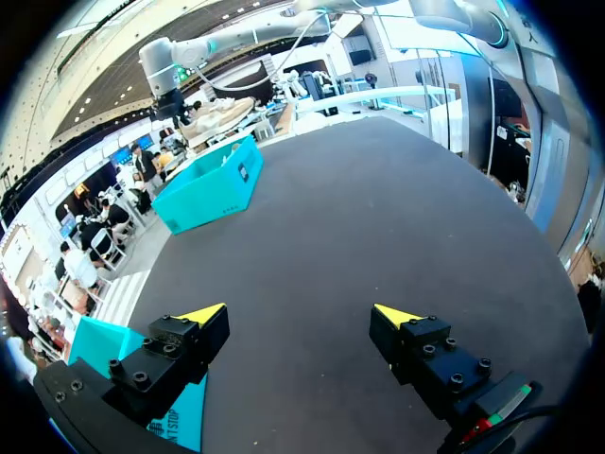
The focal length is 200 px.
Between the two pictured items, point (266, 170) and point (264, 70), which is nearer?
point (266, 170)

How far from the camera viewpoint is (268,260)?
0.362 meters

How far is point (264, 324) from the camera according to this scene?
265mm

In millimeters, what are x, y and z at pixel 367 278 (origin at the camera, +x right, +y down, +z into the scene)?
(96, 67, 271)

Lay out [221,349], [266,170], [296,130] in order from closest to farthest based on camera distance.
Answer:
[221,349]
[266,170]
[296,130]

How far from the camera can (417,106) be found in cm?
317.7

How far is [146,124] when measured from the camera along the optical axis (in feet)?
14.990

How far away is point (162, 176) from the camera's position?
3997 mm

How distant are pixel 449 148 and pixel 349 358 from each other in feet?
6.995

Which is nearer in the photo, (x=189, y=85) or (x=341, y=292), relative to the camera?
(x=341, y=292)

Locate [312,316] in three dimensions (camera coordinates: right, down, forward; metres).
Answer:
(0.016, 0.115, 0.255)

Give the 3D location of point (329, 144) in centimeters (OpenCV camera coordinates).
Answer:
(11.5, -34.6, 73.3)

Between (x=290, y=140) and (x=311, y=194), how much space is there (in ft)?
1.985

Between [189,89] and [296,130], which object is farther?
[189,89]

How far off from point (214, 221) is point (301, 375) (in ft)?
1.576

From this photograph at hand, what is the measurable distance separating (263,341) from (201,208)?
425 mm

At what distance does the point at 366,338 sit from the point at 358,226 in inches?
7.99

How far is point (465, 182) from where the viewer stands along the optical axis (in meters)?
0.339

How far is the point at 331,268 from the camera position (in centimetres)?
30.6

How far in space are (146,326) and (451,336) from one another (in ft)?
1.834

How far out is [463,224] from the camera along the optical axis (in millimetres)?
268

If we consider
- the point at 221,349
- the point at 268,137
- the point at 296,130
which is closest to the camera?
the point at 221,349

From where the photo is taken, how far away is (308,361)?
20.8cm
